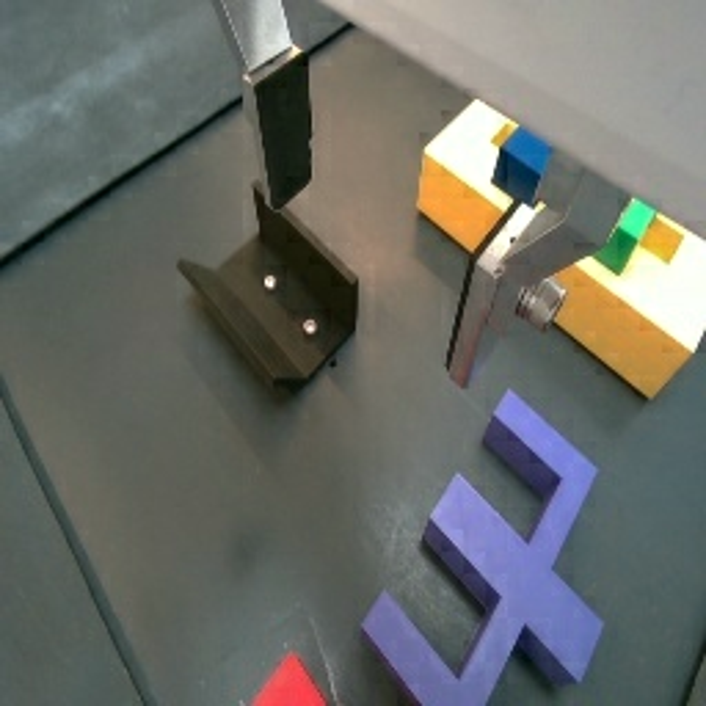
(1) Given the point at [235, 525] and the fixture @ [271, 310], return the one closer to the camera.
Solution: the point at [235, 525]
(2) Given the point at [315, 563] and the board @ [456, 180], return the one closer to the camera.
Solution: the point at [315, 563]
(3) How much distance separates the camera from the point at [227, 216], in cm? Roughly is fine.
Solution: 42 centimeters
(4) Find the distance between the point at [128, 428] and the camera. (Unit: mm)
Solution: 324 millimeters
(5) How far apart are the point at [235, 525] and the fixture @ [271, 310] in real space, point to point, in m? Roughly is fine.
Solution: 0.13 meters
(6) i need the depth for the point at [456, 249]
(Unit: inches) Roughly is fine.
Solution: 16 inches
